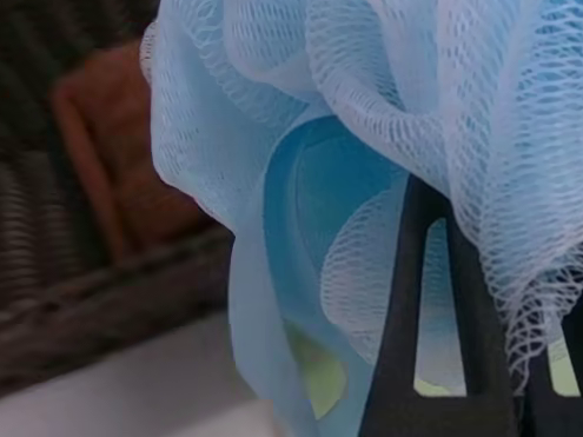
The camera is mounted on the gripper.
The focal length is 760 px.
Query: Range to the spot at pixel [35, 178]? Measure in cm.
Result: 43
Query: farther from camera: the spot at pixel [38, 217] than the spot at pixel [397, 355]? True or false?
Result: True.
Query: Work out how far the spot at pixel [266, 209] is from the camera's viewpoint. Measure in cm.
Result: 19
